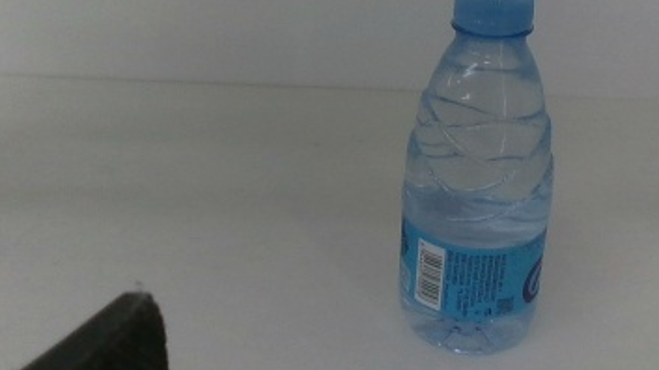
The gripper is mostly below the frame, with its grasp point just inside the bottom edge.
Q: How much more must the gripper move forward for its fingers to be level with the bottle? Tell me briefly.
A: 222 mm along the approach axis.
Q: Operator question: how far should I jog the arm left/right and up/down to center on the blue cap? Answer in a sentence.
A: Adjust 38 mm right and 8 mm up.
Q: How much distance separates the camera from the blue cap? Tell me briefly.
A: Depth: 325 mm.
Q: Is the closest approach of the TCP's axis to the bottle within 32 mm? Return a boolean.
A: false
